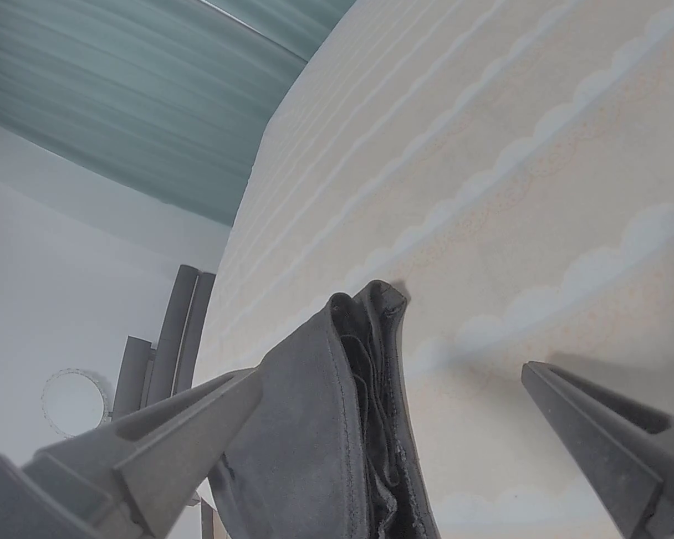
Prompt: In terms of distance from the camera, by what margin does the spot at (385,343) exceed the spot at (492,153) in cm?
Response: 3.0 cm

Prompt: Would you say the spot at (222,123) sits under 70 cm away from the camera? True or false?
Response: False

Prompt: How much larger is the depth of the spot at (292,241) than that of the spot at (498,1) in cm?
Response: 21.6 cm

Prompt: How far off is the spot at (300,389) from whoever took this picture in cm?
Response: 21.9 cm

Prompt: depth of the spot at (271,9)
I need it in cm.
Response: 103.7 cm

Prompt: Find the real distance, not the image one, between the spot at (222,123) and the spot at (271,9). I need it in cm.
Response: 75.1 cm

